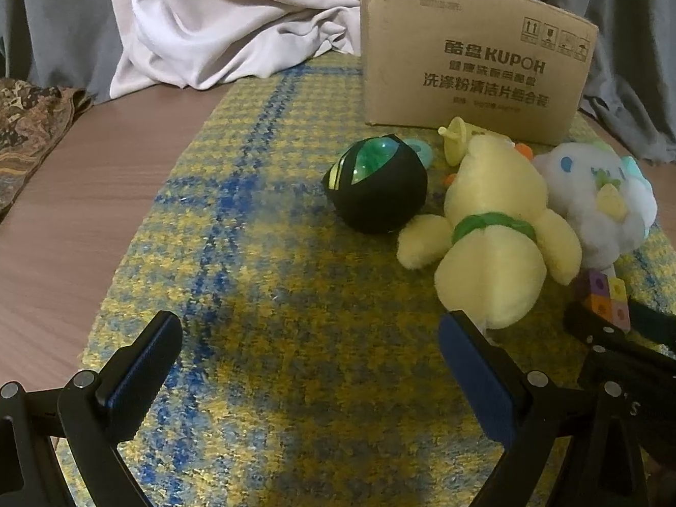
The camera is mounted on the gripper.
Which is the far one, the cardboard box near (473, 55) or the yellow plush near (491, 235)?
cardboard box
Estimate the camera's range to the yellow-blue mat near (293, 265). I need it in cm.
19.2
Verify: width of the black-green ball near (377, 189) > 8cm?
No.
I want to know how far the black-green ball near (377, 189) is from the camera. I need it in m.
0.167
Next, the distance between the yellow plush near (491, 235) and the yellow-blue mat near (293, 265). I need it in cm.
11.6
